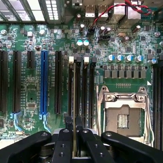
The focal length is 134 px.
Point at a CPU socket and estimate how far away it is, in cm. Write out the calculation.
Pixel: (123, 115)
Edge pixels: (96, 114), (149, 116)
Apparent span = sqrt((149 - 96)^2 + (116 - 114)^2) = 53 px
Actual span: about 7.7 cm
Distance from the camera = focal length * actual span / apparent span = 134 * 7.7 / 53 = 19.5 cm
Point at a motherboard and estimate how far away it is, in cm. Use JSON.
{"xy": [31, 112], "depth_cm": 19.8}
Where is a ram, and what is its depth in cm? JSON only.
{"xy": [74, 99], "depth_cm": 19.1}
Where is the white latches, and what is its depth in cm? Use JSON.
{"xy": [71, 59], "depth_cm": 18.0}
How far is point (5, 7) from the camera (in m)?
0.162
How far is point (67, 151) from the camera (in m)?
0.079
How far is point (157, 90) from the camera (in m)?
0.192
